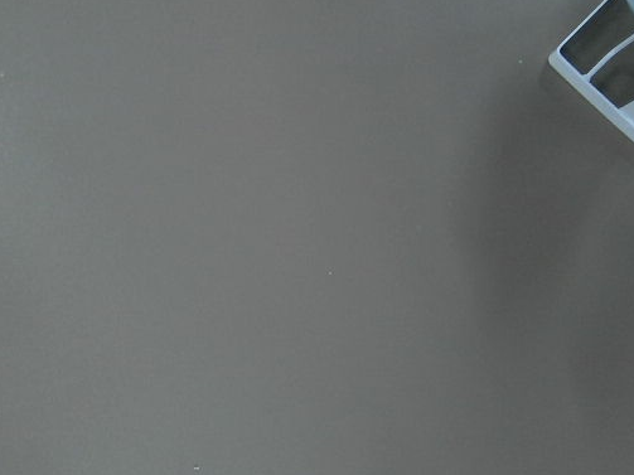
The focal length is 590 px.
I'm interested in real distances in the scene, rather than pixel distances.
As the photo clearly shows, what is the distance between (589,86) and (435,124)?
0.100 m

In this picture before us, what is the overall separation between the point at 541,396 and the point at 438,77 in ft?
0.714

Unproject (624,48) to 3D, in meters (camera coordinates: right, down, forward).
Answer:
(0.202, -0.125, 0.395)

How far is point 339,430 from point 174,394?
10.9cm

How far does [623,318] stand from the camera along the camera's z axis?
38.2cm

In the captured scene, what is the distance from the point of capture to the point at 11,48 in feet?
1.302

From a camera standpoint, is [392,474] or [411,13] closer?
[392,474]

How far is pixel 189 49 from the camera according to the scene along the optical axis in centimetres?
39.6

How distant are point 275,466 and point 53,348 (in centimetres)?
16.5

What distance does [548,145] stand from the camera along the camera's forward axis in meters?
0.391

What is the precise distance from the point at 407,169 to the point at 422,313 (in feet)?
0.310

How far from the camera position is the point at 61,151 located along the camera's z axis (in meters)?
0.391

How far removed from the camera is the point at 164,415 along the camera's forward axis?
37.5 cm

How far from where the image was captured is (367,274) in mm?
384

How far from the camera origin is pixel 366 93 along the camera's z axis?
0.394m

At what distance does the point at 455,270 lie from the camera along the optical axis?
38.4 centimetres

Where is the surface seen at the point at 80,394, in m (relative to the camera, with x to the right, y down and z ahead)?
(-0.155, 0.103, 0.377)

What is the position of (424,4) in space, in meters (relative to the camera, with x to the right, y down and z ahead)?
(0.072, -0.156, 0.399)

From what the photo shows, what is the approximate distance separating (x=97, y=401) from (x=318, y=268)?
168 millimetres
